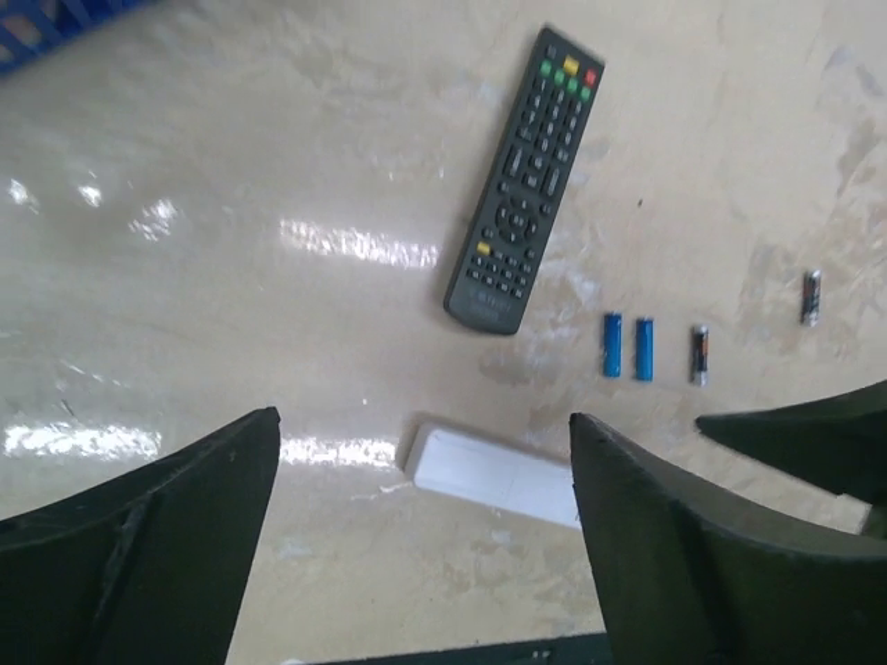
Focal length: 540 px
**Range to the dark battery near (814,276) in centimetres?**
42.3 cm

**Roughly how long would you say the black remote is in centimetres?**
18.3 cm

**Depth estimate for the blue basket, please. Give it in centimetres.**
22.1 cm

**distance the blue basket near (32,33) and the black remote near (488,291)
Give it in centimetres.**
23.3 cm

